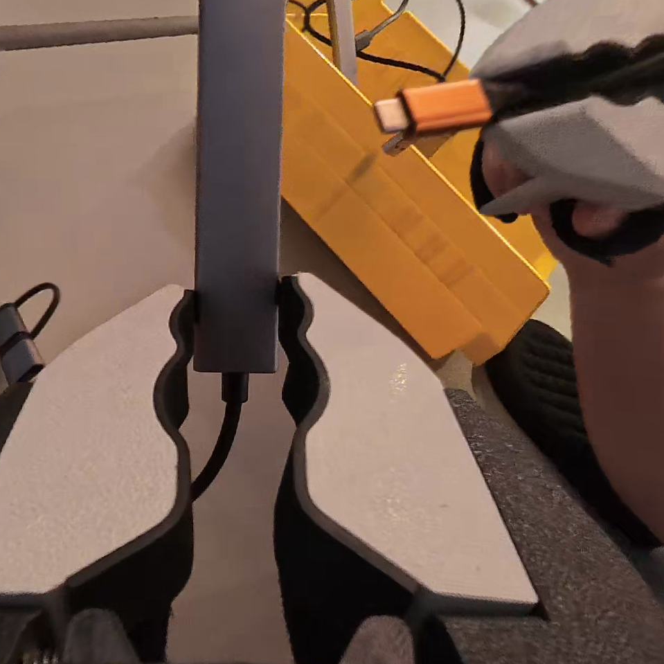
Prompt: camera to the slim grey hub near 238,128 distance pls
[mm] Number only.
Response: 134

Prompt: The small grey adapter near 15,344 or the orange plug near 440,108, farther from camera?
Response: small grey adapter

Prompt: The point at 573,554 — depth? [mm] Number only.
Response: 74

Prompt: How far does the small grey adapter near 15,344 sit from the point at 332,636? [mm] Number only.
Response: 190

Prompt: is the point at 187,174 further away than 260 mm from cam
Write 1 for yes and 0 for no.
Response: 1

